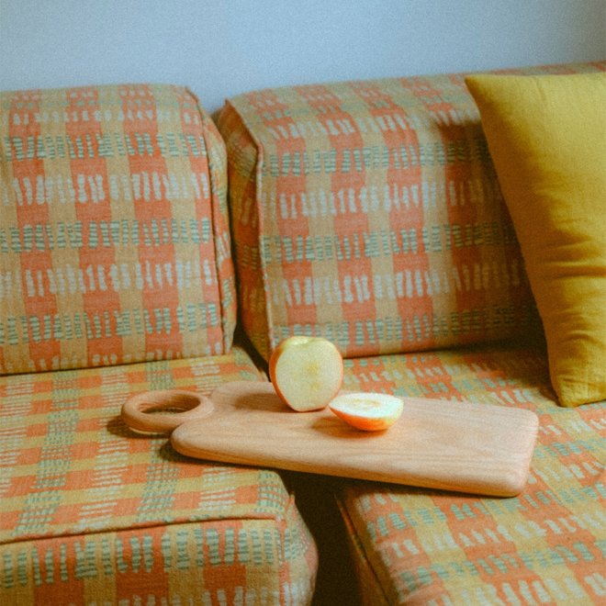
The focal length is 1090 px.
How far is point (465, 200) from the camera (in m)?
1.324
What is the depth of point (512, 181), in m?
1.254
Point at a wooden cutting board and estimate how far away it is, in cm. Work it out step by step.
Pixel: (366, 455)
Edge pixels: (157, 417), (532, 453)
Span in pixels = √((532 - 157)² + (453 - 417)²) = 377 px
Real span ≈ 37.7 cm
Distance from the camera = focal length × real span / span in pixels = 1090 × 37.7 / 377 = 109.0 cm
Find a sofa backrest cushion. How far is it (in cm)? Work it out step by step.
Pixel: (372, 216)
Edge pixels: (218, 125), (534, 312)
Span in pixels = √((534 - 218)² + (312 - 125)²) = 367 px
Real span ≈ 44.6 cm
Distance from the camera = focal length × real span / span in pixels = 1090 × 44.6 / 367 = 132.5 cm
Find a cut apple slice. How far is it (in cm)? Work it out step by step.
Pixel: (368, 409)
Edge pixels: (329, 405), (401, 412)
Span in pixels = √((401 - 329)² + (412 - 405)²) = 72 px
Real span ≈ 7.4 cm
Distance from the camera = focal length × real span / span in pixels = 1090 × 7.4 / 72 = 112.0 cm
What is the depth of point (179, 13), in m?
1.428
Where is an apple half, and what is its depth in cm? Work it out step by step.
Pixel: (306, 372)
Edge pixels: (288, 337), (324, 407)
Span in pixels = √((324 - 288)² + (407 - 337)²) = 79 px
Real span ≈ 8.2 cm
Distance from the camera = focal length × real span / span in pixels = 1090 × 8.2 / 79 = 113.1 cm
